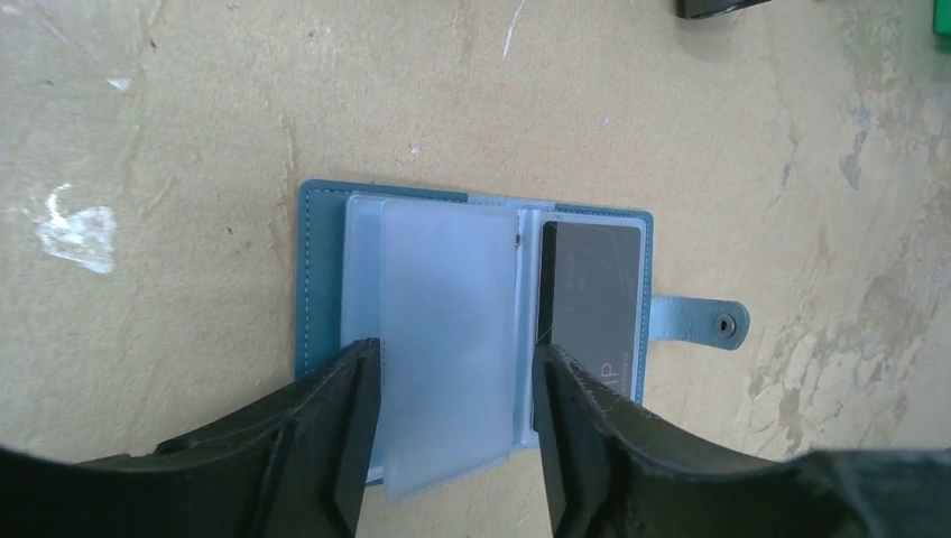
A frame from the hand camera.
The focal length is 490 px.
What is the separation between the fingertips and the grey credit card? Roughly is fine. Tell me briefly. 8cm.
